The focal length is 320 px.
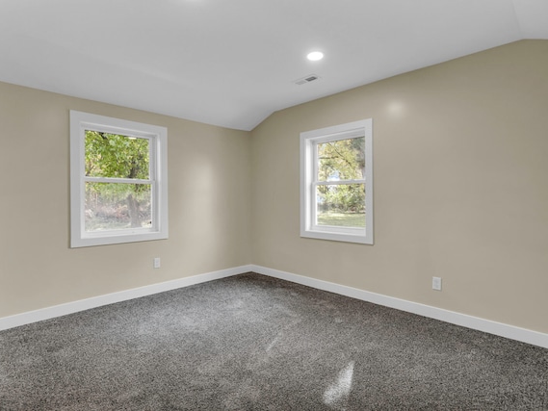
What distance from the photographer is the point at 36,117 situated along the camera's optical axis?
307cm

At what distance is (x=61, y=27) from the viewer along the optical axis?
7.70ft

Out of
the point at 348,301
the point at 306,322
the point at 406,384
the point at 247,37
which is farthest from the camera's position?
the point at 348,301

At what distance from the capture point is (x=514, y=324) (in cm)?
268

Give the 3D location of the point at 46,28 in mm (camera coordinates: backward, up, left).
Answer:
(-2362, 1335, 1714)

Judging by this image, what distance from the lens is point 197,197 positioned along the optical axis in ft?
14.6

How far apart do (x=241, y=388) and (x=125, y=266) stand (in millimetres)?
2365

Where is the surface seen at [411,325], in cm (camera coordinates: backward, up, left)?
(-295, -112, -128)

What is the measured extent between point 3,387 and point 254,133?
405 cm

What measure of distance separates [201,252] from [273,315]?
167cm

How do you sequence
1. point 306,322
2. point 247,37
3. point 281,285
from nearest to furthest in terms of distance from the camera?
point 247,37, point 306,322, point 281,285

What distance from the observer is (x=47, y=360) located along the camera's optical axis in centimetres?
232

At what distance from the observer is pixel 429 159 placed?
318cm

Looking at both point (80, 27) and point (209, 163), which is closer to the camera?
point (80, 27)

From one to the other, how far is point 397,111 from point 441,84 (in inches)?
18.4

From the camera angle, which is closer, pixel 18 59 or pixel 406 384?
pixel 406 384

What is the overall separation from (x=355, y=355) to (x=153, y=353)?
1.55 meters

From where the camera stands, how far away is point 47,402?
1.84 meters

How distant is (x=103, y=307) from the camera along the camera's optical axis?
345 cm

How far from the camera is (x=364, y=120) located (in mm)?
3641

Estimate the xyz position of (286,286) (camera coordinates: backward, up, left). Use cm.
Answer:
(-426, -109, -17)

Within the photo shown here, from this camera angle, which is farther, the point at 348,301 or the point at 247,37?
the point at 348,301

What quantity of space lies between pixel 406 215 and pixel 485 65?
1.51m
